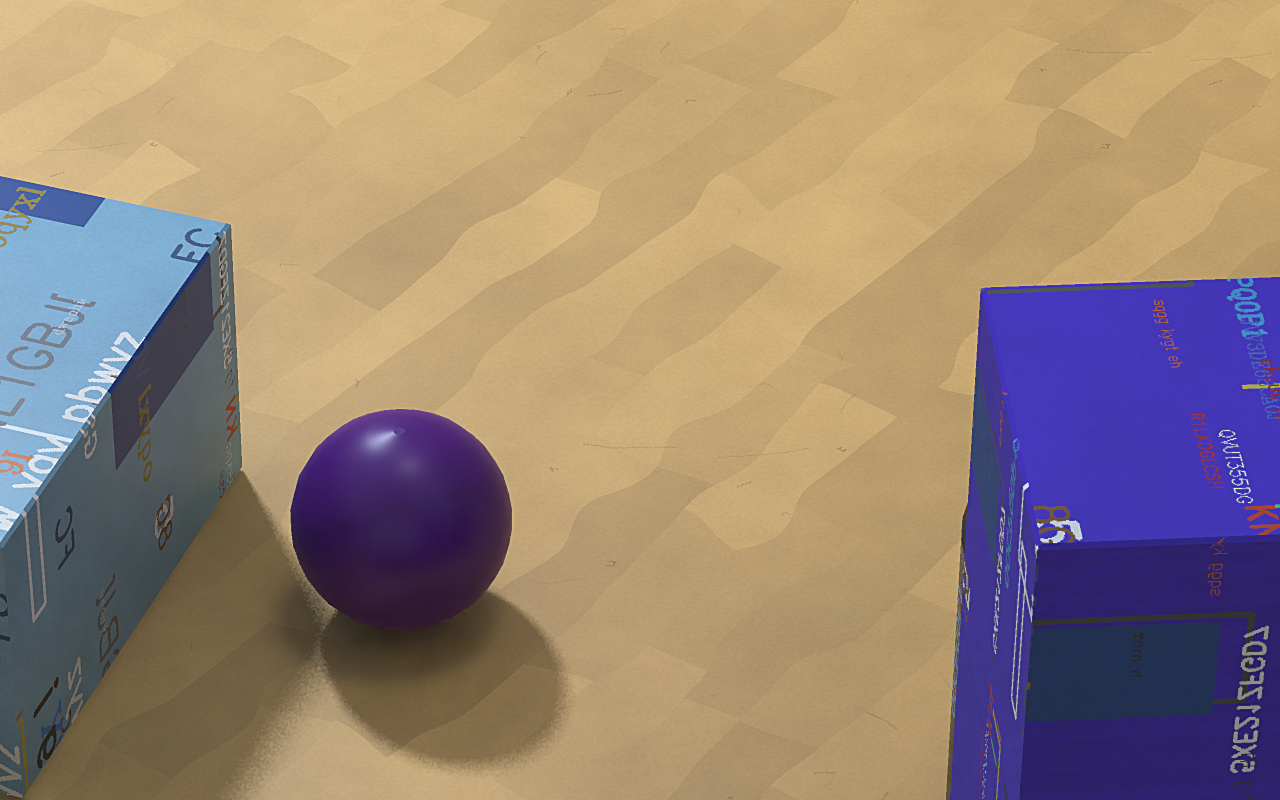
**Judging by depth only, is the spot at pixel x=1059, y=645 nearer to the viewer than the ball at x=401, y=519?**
yep

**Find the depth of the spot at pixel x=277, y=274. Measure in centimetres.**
about 126.3 centimeters

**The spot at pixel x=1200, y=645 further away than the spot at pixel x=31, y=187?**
nope

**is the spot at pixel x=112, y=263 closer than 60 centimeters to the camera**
nope

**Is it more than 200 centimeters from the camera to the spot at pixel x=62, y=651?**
nope

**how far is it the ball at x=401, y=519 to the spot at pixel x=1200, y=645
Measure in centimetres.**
about 30.2 centimeters

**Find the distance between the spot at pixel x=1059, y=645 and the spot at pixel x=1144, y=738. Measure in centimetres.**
about 2.6 centimeters

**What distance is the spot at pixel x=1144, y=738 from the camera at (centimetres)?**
about 87.0 centimeters

